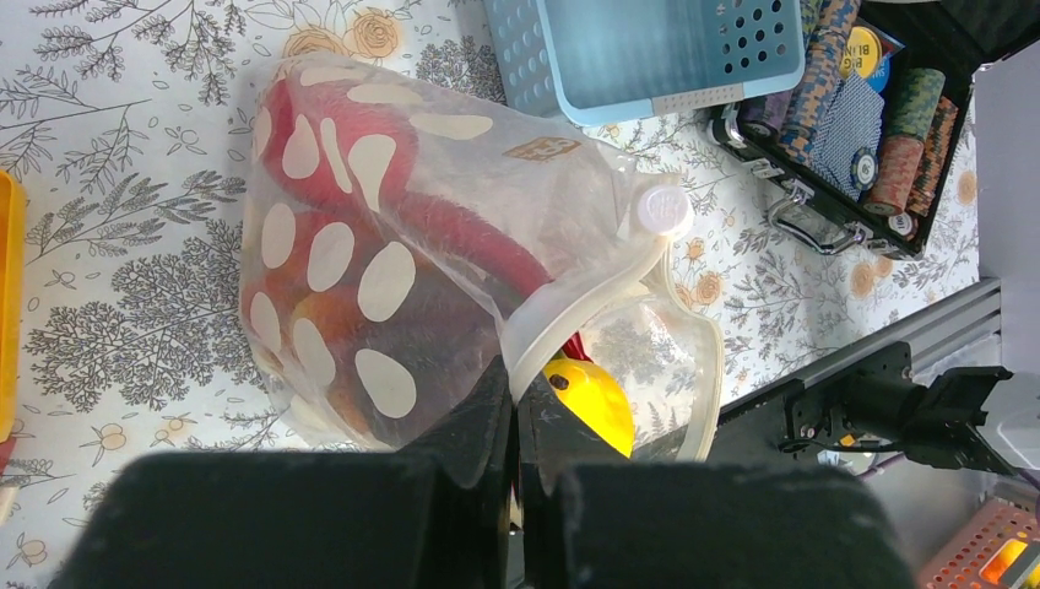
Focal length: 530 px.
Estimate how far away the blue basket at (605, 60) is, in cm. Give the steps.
Physical size ≈ 21.8 cm
Edges: (499, 63), (803, 63)
Size in the image = 803 - 499 = 304 px
Distance from the camera = focal length * physical size / size in the image = 530 * 21.8 / 304 = 38.0 cm
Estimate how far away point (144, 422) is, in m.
0.30
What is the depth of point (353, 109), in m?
0.20
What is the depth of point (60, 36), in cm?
26.5
